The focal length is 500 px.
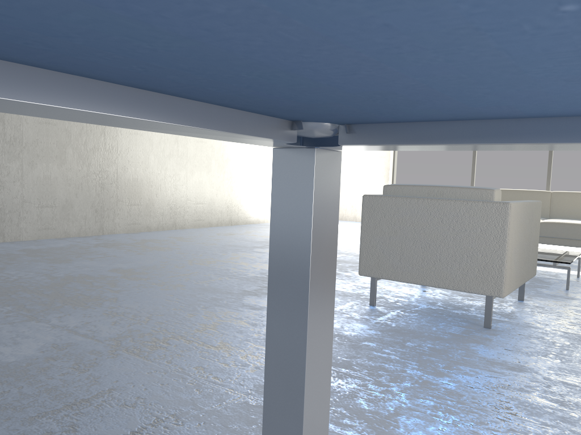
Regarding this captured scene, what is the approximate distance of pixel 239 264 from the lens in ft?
12.6

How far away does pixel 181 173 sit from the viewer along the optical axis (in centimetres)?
612

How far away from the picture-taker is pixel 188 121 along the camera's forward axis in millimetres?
666

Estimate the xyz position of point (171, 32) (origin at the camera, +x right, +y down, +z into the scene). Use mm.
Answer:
(-85, -132, 358)

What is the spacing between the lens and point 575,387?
5.53 feet

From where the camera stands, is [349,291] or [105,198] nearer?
[349,291]

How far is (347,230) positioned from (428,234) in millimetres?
4394

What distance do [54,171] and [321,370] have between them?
4494mm

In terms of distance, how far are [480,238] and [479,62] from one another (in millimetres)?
2075

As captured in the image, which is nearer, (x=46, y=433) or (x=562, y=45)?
(x=562, y=45)

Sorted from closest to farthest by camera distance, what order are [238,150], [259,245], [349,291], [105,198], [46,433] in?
[46,433] → [349,291] → [259,245] → [105,198] → [238,150]

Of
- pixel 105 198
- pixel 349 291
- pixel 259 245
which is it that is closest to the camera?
pixel 349 291

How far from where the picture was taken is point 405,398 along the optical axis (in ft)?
5.05

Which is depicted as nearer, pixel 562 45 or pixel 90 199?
pixel 562 45

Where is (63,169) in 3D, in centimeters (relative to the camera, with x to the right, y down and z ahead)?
(-221, -47, 488)

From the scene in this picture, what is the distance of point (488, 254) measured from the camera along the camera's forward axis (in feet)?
7.60

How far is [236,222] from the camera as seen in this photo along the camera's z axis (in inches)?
276

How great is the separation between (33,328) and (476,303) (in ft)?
7.39

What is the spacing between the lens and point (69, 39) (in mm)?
389

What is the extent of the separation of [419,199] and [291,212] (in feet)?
5.39

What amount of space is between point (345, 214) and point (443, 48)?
328 inches

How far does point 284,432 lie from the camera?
102 cm

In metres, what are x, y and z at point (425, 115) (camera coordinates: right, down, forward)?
(0.20, -0.15, 0.73)
